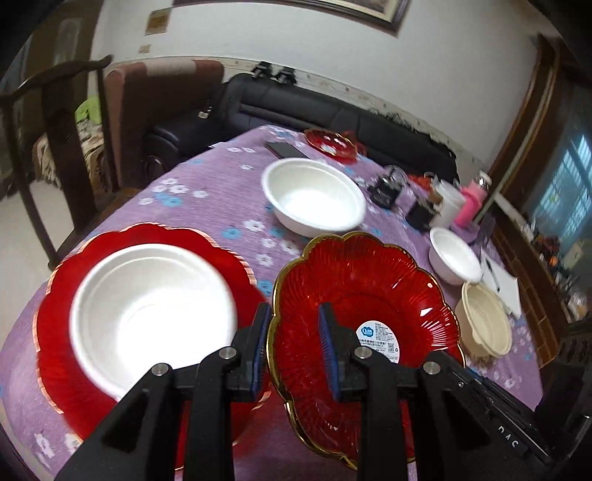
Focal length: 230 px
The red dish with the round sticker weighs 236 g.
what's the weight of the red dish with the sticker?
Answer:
It weighs 236 g.
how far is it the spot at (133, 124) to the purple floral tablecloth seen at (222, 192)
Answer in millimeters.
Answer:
1083
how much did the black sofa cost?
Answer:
Can't tell the sofa's price from a photo.
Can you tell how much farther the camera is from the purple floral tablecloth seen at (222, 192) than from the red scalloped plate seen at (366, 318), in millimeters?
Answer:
164
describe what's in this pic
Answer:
A black two-arm gripper is over a table with a purple floral cloth, holding red scalloped dishes, white bowls and assorted small items, with a dark chair and a black sofa behind it.
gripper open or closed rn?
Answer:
Open
